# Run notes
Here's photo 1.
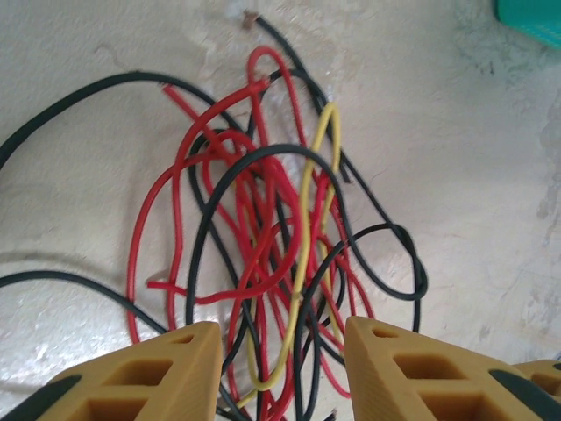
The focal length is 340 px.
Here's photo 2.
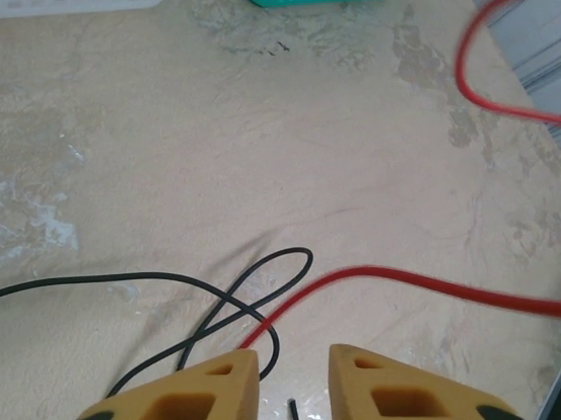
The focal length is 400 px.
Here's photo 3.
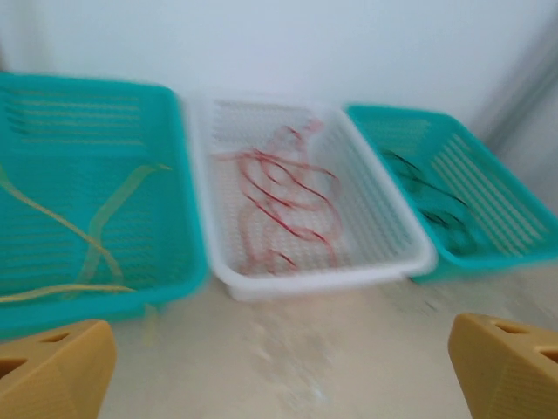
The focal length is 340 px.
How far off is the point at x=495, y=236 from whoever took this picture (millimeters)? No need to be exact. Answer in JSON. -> {"value_mm": 581}
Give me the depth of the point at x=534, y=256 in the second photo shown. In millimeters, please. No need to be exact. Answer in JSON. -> {"value_mm": 407}
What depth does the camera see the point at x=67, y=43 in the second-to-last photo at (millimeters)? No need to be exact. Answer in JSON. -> {"value_mm": 230}
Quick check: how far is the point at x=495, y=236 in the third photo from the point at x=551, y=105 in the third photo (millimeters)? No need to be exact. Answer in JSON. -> {"value_mm": 353}
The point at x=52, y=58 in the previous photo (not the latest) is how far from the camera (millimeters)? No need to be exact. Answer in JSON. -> {"value_mm": 223}
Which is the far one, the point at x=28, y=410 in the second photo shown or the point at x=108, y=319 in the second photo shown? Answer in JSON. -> {"value": "point at x=108, y=319 in the second photo shown"}
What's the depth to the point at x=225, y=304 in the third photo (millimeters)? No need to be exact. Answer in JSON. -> {"value_mm": 404}
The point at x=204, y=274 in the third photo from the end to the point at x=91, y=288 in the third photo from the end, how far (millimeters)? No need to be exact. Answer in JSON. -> {"value_mm": 47}
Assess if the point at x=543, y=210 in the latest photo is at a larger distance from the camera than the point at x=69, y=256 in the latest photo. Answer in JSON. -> {"value": true}
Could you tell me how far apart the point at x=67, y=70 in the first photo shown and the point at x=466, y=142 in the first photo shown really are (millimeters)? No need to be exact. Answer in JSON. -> {"value_mm": 272}
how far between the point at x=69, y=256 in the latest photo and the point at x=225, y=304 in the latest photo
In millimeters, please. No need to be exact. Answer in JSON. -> {"value_mm": 190}
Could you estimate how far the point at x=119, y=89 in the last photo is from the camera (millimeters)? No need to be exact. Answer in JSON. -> {"value_mm": 482}
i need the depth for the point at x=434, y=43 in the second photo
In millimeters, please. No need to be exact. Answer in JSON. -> {"value_mm": 441}
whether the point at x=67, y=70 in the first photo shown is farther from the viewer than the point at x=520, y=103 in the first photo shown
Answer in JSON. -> {"value": false}
